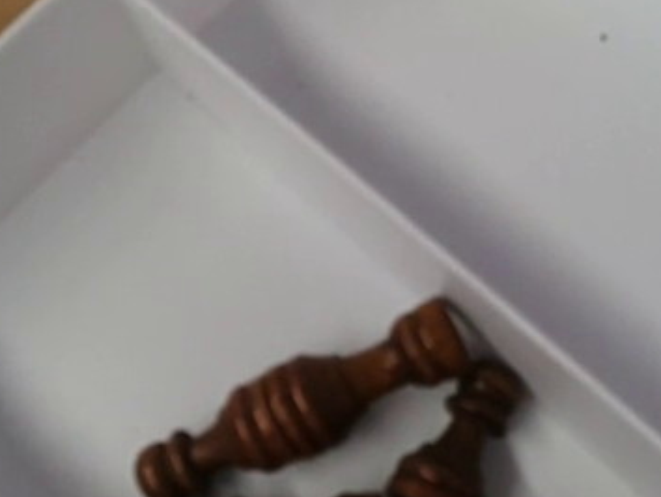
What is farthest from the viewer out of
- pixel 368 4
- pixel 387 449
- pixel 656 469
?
pixel 368 4

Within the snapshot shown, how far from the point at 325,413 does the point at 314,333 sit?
0.023 metres

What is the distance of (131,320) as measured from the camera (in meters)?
0.170

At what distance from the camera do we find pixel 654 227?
0.538ft

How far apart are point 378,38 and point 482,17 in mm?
21

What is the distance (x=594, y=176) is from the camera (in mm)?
169

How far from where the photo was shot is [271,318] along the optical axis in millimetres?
167

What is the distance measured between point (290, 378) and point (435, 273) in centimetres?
2.8

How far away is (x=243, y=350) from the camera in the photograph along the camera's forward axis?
166 mm

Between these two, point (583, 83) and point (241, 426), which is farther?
point (583, 83)

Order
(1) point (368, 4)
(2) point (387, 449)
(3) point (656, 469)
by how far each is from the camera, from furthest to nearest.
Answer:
(1) point (368, 4) → (2) point (387, 449) → (3) point (656, 469)

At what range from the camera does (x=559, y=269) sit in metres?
0.164

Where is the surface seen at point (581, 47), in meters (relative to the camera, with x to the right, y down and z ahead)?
(0.048, -0.039, 0.178)

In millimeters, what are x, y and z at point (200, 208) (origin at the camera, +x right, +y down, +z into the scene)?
(-24, -7, 176)

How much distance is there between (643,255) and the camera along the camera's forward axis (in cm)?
16.3

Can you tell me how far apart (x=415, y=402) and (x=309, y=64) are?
6.9cm

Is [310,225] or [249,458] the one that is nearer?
[249,458]

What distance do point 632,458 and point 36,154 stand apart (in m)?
0.118

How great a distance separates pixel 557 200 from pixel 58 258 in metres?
0.092

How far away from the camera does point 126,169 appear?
18.1cm

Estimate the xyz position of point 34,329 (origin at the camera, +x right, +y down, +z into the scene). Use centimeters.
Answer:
(-5.5, 1.5, 17.2)

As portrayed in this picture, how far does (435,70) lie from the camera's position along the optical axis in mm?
180

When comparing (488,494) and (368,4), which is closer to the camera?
(488,494)
